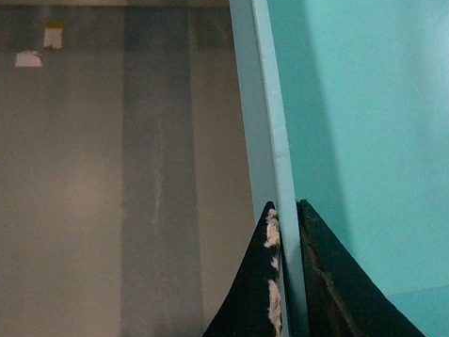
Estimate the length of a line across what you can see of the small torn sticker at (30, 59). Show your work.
Real size ≈ 6.2 cm
Opposite edges: (16, 59), (41, 59)
Apparent size = 41 - 16 = 25 px
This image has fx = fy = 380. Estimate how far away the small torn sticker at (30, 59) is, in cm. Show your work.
Distance from the camera = focal length · real size / apparent size = 380 · 6.2 / 25 = 94.2 cm
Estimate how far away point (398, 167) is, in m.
0.20
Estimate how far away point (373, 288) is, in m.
0.07
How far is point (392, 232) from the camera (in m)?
0.19
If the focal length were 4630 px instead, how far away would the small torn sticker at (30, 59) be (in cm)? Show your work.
Distance from the camera = focal length · real size / apparent size = 4630 · 6.2 / 25 = 1148.2 cm
